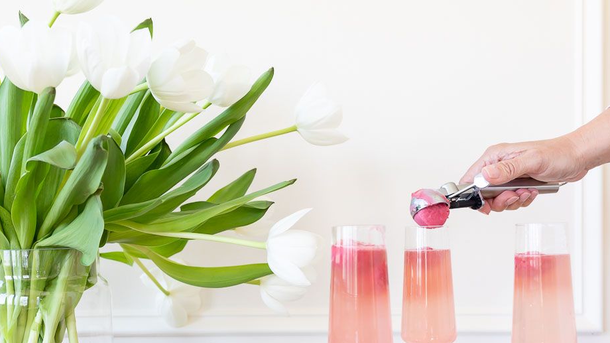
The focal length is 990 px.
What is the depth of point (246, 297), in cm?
113.3
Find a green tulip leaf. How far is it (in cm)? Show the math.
Pixel: (197, 215)
Endpoints: (109, 228), (296, 180)
Apparent size = sqrt((296 - 109)**2 + (228 - 180)**2) = 193 px
Actual size ~ 17.6 cm
Distance from the camera = focal length * actual size / apparent size = 990 * 17.6 / 193 = 90.3 cm
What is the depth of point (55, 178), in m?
0.86
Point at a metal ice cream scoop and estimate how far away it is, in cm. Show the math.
Pixel: (472, 194)
Endpoints: (410, 202), (563, 183)
Apparent size = sqrt((563 - 410)**2 + (202 - 183)**2) = 154 px
Actual size ~ 14.7 cm
Distance from the camera = focal length * actual size / apparent size = 990 * 14.7 / 154 = 94.5 cm
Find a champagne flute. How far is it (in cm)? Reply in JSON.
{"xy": [544, 340], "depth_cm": 86.7}
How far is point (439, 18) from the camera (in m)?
1.11
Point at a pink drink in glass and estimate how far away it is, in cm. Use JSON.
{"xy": [359, 314], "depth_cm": 82.0}
